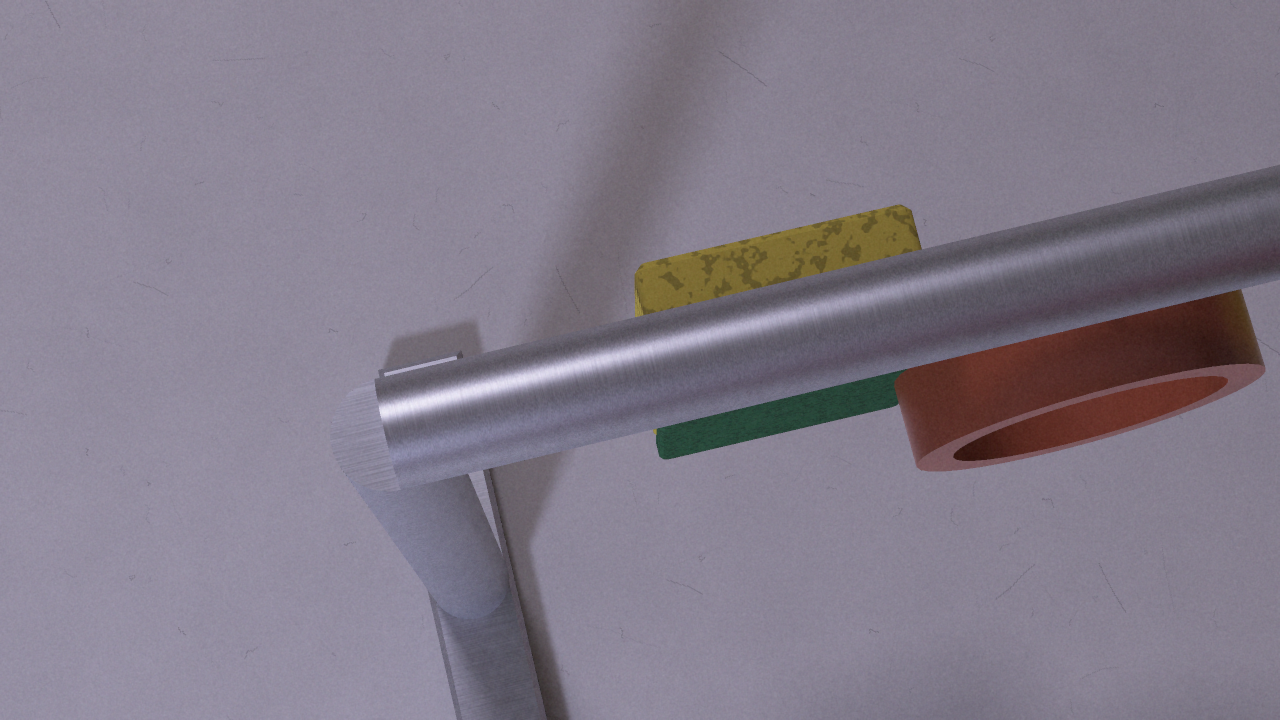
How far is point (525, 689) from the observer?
0.873m

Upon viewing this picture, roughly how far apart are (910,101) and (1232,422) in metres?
0.163

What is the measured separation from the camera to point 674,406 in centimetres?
59.4

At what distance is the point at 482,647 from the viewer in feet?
2.873

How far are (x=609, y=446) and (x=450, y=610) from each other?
0.087 m

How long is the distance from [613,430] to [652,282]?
4.8cm

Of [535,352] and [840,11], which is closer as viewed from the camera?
[535,352]

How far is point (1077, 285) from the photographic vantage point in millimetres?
596

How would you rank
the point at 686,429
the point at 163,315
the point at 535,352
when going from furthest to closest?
the point at 163,315 → the point at 686,429 → the point at 535,352

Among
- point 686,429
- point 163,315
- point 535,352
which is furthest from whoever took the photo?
point 163,315

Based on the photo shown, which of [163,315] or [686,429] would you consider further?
[163,315]

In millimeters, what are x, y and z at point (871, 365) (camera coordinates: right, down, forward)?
(54, 1, 598)

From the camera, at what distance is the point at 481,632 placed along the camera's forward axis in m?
0.877

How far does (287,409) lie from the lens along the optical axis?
0.905m

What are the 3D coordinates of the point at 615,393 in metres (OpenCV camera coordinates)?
(-0.006, 0.008, 0.591)

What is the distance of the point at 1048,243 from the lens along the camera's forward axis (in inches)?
23.53

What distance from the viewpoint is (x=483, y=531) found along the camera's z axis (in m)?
0.744

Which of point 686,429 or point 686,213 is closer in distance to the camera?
point 686,429

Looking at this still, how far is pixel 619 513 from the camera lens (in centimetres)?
89.7

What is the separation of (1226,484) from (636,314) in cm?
31.6

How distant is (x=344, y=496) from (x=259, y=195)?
0.376ft

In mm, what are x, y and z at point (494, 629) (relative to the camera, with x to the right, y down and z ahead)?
(-50, 93, 877)

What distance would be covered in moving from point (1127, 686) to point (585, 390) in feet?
1.188
